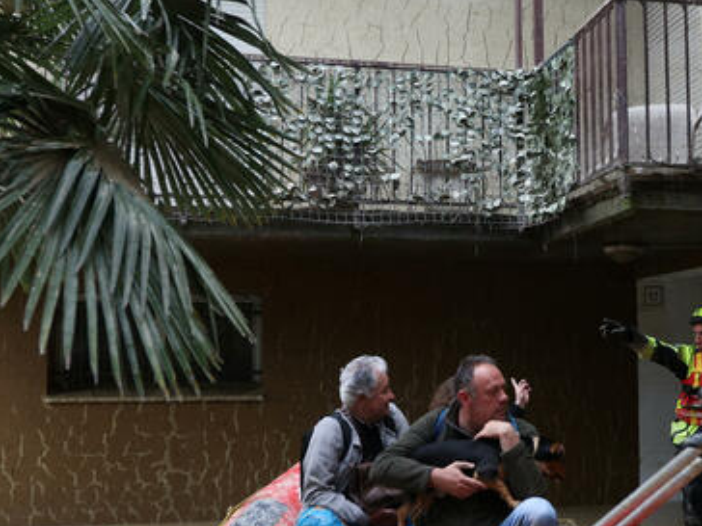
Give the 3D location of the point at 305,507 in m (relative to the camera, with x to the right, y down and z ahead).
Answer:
(-0.20, 1.15, 4.56)

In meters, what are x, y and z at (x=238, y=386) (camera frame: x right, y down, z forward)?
(-1.07, 1.22, 9.68)

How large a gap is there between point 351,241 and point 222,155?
14.5ft

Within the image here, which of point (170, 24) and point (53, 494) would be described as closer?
point (170, 24)

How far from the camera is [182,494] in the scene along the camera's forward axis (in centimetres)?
940

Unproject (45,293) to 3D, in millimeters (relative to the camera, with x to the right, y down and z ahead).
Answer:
(-909, 97, 3052)

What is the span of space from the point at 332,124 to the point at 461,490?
4776 mm

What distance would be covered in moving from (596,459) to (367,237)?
148 inches

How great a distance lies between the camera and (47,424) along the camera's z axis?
367 inches

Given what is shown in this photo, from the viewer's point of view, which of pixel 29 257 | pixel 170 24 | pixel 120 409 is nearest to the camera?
pixel 29 257

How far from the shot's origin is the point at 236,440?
953 centimetres

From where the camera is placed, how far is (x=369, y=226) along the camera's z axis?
25.9 ft

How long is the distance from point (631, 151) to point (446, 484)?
340 centimetres

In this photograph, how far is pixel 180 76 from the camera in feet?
12.6

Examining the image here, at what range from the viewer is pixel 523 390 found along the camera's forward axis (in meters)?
4.51

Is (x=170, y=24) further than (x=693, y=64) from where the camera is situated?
No

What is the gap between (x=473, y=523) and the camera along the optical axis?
12.1 ft

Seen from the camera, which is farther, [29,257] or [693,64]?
[693,64]

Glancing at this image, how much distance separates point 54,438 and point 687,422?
5901 millimetres

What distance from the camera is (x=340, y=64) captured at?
7.84 m

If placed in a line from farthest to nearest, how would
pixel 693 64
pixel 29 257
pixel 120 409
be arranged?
1. pixel 120 409
2. pixel 693 64
3. pixel 29 257

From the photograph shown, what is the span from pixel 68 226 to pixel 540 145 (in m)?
5.33

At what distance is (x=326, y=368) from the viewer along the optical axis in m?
9.63
